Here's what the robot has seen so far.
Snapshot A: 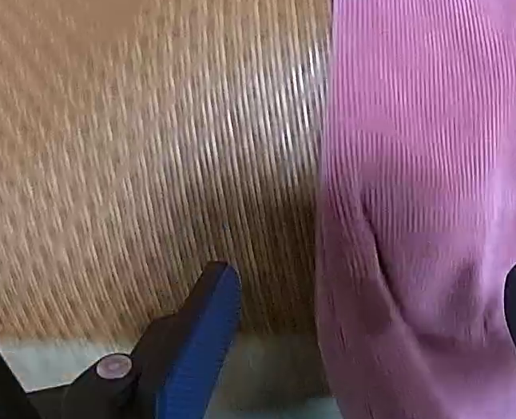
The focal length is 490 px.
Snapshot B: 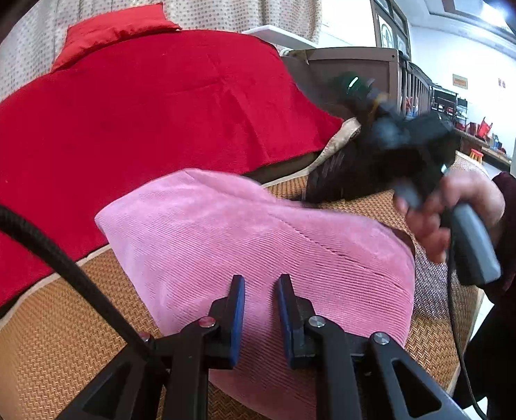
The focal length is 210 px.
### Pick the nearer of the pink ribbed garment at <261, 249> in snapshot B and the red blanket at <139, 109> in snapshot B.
the pink ribbed garment

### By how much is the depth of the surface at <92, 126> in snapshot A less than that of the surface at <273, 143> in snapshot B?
34.0 cm

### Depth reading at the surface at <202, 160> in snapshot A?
16.7 cm

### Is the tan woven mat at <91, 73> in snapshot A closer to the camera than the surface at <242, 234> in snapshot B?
no

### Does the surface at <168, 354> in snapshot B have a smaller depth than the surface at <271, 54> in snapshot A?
yes

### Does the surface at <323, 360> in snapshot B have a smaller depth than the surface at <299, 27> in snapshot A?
yes

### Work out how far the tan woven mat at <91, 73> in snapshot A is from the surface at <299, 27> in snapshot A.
8.7 cm

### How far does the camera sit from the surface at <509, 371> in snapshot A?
11.8 cm

